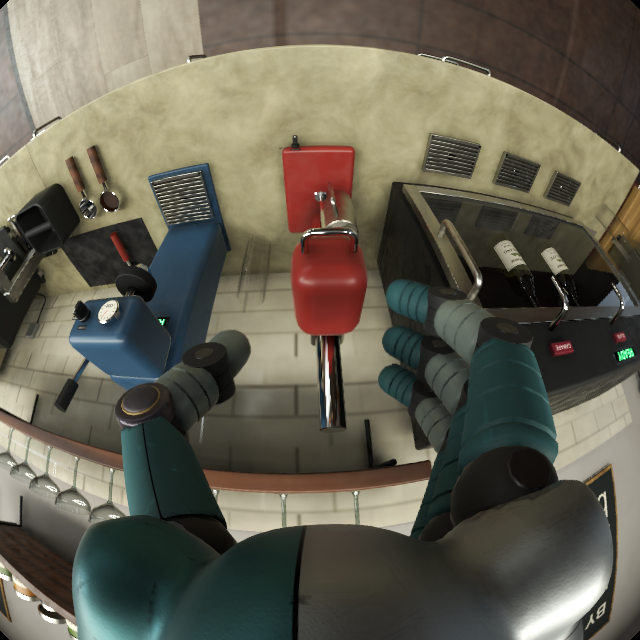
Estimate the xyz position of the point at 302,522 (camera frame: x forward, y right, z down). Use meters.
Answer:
(0.449, -0.036, 0.421)

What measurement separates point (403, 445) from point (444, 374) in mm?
486

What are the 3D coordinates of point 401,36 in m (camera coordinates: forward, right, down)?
(0.721, 0.389, -1.351)

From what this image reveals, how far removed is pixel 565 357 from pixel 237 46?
63.23 inches

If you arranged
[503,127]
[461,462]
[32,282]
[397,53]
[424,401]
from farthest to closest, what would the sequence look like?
1. [32,282]
2. [503,127]
3. [397,53]
4. [424,401]
5. [461,462]

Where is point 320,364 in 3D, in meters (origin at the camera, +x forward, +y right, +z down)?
(0.406, 0.001, 0.068)

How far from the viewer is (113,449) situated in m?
0.502

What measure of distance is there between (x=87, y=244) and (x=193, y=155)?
1.705 ft

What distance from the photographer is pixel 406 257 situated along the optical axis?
543 millimetres

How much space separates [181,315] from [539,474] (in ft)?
1.733

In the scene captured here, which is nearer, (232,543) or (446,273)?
(232,543)

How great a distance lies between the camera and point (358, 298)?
13.20 inches

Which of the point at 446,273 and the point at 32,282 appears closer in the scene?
the point at 446,273

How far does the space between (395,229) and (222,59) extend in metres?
0.545

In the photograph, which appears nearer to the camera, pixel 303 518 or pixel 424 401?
pixel 424 401

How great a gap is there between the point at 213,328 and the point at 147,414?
25.72 inches

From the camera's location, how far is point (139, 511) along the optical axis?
0.061 meters

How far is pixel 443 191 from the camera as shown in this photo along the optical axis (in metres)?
0.529

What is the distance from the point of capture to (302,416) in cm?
58.7

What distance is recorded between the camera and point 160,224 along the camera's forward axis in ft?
2.093

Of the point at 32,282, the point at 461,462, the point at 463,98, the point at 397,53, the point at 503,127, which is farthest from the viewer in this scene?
the point at 32,282

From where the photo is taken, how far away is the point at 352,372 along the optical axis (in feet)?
2.132

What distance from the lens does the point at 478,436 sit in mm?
60
